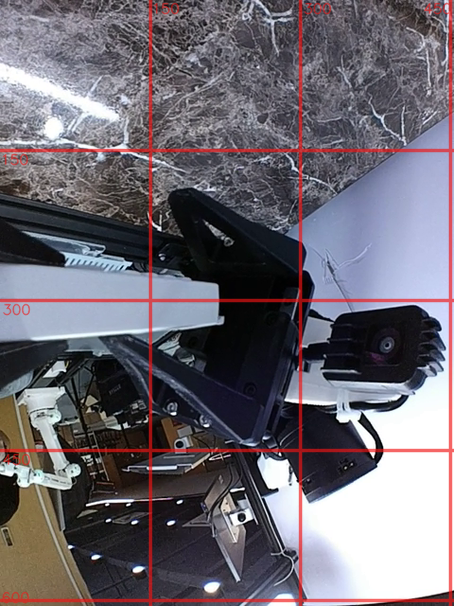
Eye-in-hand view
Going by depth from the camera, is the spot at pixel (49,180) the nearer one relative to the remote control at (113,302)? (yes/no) no
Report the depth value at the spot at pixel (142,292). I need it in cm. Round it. around 11 cm
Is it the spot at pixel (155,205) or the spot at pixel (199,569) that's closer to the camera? the spot at pixel (155,205)
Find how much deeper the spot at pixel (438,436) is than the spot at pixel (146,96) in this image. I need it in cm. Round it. around 22 cm
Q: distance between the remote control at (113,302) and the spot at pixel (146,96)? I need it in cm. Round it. around 29 cm
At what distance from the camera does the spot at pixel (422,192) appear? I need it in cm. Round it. around 55 cm
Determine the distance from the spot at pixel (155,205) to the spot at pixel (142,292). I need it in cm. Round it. around 38 cm
